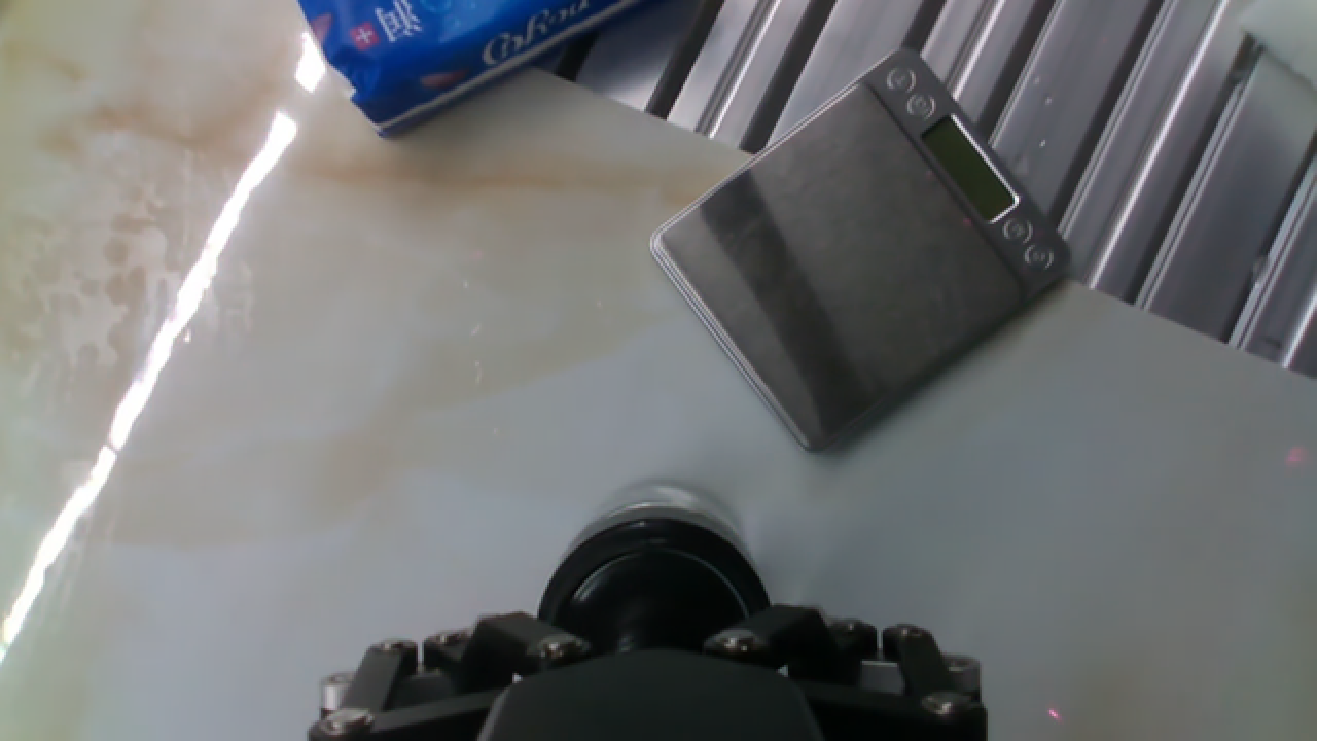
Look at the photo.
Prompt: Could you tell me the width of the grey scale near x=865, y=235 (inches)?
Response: Probably around 4.9 inches.

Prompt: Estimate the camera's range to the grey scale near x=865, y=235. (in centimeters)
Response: Around 35.0 centimeters.

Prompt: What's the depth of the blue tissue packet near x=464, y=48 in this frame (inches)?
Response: Its depth is about 13.2 inches.

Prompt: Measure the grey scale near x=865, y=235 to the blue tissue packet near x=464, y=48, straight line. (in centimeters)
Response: Close to 16.2 centimeters.

